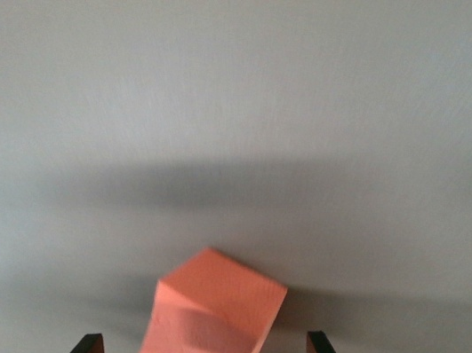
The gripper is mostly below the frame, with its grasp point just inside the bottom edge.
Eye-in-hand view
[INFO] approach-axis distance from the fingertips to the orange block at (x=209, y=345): 0.7 centimeters.
